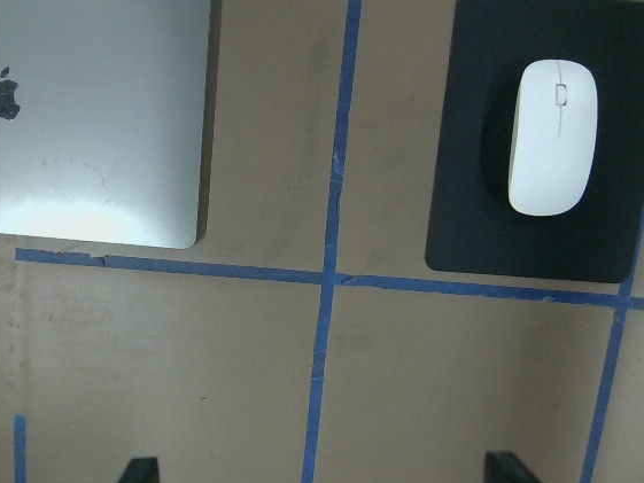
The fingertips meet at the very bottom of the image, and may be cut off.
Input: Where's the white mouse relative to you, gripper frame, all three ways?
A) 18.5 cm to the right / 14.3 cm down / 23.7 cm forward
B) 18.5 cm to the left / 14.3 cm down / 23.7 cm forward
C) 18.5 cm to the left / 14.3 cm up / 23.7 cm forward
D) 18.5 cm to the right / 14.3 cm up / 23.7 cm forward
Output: D) 18.5 cm to the right / 14.3 cm up / 23.7 cm forward
